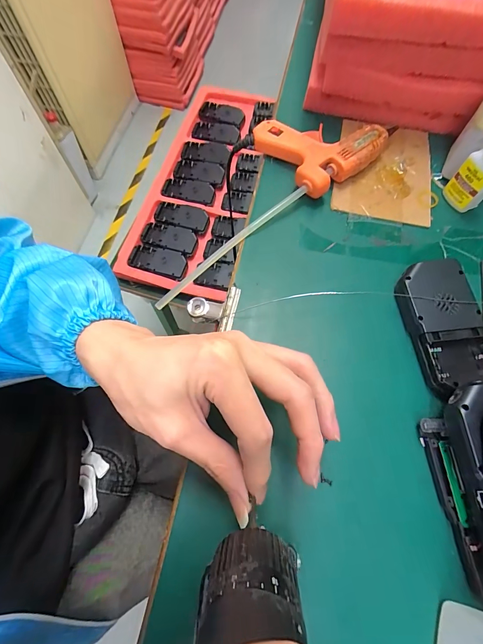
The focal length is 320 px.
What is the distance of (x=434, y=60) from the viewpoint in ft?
1.048

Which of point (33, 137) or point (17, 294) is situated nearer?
point (17, 294)

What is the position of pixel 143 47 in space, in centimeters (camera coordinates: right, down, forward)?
(-39.4, -110.0, 129.8)

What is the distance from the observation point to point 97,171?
4.305 feet

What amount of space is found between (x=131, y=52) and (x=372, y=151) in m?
1.511

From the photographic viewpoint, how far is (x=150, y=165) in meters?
1.402

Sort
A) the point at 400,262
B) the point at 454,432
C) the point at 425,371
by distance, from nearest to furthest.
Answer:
the point at 454,432 → the point at 425,371 → the point at 400,262

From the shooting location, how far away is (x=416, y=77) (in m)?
0.340

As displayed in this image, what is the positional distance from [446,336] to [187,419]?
21.9 centimetres

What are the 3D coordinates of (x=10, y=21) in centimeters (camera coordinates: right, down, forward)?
(-62.0, -80.6, 86.9)

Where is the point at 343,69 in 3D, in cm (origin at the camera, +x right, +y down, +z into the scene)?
(10.8, -26.7, 34.2)

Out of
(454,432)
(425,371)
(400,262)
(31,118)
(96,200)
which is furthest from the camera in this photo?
(96,200)

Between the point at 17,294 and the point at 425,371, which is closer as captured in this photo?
the point at 17,294

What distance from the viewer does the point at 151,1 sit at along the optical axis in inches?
46.47

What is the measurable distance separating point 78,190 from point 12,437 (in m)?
1.076

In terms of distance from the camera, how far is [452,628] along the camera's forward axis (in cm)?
19.5

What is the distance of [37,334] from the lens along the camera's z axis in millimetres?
224

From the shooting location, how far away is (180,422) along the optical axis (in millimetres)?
180

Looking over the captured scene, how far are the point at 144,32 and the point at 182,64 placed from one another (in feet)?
0.593

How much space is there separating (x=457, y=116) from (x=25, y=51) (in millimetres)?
1174

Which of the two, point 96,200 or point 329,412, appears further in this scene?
point 96,200

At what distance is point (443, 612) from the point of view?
205mm

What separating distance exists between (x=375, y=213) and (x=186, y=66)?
148.2 cm
